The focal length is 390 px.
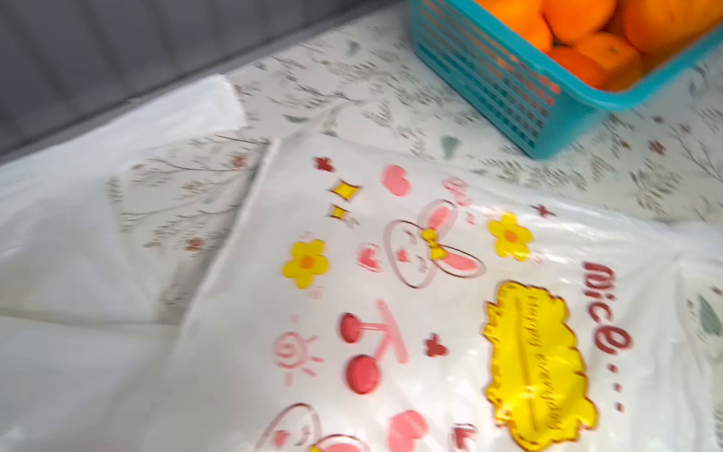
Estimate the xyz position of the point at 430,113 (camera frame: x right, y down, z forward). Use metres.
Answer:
(0.071, -0.108, 0.420)

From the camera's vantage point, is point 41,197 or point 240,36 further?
point 240,36

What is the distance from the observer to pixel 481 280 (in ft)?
0.959

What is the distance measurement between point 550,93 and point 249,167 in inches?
10.36

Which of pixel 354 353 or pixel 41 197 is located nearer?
pixel 354 353

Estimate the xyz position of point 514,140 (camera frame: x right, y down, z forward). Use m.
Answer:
(0.149, -0.077, 0.398)

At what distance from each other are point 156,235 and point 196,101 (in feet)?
0.407

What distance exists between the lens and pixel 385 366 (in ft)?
0.830

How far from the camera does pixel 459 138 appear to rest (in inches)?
15.91

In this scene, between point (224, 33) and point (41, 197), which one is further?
point (224, 33)

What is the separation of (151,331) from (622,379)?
335mm

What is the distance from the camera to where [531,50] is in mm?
312

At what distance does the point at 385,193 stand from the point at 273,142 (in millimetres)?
118

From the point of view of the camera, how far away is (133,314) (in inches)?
11.47

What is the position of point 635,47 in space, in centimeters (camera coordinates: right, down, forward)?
(25.3, -15.3, 38.8)

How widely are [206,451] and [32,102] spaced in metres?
0.370

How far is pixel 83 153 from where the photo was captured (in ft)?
1.110

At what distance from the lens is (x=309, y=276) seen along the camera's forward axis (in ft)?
0.932

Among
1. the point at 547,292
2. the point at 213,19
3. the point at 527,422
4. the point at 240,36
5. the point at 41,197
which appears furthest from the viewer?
the point at 240,36

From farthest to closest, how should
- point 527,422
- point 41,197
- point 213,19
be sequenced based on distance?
point 213,19 > point 41,197 > point 527,422

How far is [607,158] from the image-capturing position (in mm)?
400

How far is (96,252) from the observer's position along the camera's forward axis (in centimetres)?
30.8

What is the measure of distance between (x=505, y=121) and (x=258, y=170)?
242mm
